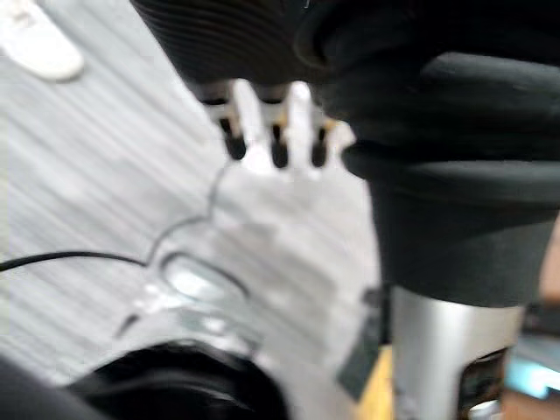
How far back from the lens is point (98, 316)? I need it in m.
0.488 m
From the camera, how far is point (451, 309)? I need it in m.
0.084 m
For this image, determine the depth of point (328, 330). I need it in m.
0.643 m
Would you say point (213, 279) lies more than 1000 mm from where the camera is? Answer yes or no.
no
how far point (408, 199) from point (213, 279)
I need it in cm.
55.5 cm
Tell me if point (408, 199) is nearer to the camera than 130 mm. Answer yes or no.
yes
